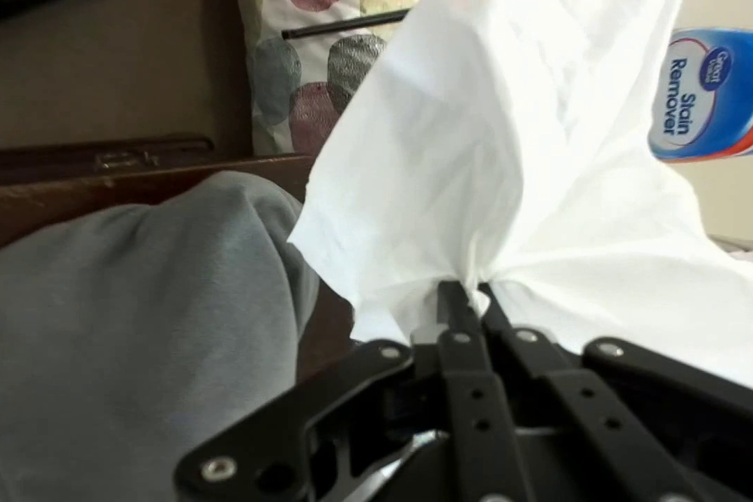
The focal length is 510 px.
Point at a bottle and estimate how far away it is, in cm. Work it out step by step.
Position in the image: (720, 97)
Endpoints: (733, 29), (733, 156)
Size in the image = 156 - 29 = 127 px
True size ≈ 9.7 cm
Distance = focal length * true size / size in the image = 510 * 9.7 / 127 = 39.0 cm
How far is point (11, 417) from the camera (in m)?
0.317
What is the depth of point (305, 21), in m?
0.838
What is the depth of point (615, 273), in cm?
16.7
